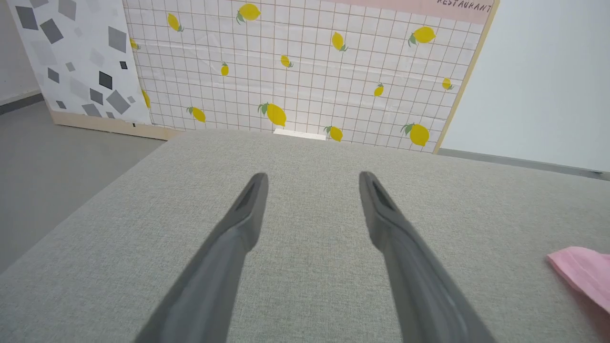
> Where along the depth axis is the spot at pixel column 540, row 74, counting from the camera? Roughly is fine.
0.90 meters
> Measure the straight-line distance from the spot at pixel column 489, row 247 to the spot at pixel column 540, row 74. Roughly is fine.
1.10 meters
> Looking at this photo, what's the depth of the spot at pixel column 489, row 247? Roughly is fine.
0.25 meters
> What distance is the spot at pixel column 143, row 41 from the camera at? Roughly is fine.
0.84 meters
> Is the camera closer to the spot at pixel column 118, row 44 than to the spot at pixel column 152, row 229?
No
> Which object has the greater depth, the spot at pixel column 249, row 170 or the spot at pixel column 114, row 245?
The spot at pixel column 249, row 170
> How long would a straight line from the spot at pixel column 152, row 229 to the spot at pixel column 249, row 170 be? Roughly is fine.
0.14 meters
